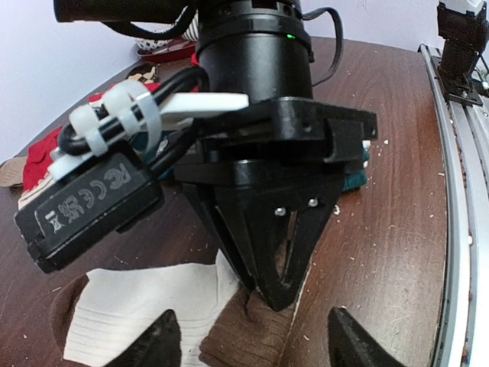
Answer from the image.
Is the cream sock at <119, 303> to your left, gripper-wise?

Yes.

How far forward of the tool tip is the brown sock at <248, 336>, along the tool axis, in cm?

1.2

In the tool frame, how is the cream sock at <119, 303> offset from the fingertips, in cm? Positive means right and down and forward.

-10.0, 5.8, 4.8

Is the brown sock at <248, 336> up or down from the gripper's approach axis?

down

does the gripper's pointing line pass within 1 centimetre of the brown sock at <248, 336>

No.

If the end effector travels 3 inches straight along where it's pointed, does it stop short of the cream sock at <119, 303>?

No.

